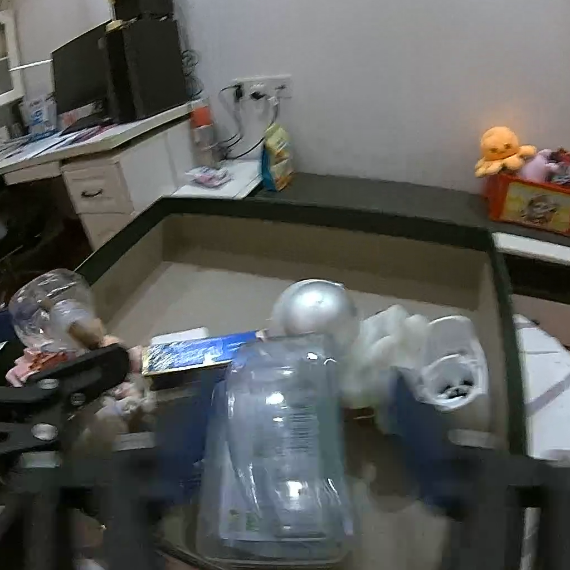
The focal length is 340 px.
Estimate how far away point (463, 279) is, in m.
0.224
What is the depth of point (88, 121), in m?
1.168
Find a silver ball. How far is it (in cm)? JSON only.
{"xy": [312, 305], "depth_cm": 14.1}
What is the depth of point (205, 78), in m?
1.109
